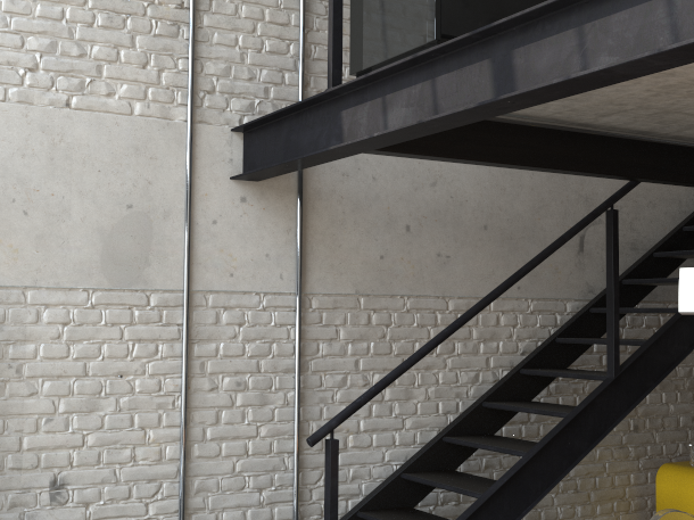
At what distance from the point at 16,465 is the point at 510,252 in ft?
9.18

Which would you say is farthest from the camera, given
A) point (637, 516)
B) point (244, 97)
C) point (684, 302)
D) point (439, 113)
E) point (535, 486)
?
point (637, 516)

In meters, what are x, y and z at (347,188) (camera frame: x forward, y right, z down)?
(5.09, 0.00, -0.36)

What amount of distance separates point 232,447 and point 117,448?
0.54m

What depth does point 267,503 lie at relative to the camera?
480 cm

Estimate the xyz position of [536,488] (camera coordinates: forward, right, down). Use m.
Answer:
(4.43, 0.83, 1.00)

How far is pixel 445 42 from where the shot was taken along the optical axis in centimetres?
323

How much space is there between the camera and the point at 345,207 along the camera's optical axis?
200 inches

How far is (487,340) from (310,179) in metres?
1.36

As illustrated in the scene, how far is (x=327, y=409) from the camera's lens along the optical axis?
4.97 m

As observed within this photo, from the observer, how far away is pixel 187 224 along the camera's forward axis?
4634 mm

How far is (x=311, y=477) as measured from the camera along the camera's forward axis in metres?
4.92

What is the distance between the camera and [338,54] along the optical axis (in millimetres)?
3968

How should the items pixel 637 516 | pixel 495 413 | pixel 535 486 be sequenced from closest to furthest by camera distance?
pixel 535 486 → pixel 495 413 → pixel 637 516

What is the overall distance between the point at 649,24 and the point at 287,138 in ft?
6.92

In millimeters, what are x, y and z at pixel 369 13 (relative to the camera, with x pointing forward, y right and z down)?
(3851, 85, -948)

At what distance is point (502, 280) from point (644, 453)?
4.80 feet

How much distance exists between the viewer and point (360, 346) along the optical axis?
508 cm

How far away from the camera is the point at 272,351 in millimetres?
4846

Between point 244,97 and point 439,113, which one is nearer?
point 439,113

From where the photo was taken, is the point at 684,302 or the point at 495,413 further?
the point at 495,413

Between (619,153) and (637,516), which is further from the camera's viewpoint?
(637,516)

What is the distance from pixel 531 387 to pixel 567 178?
1.28 meters
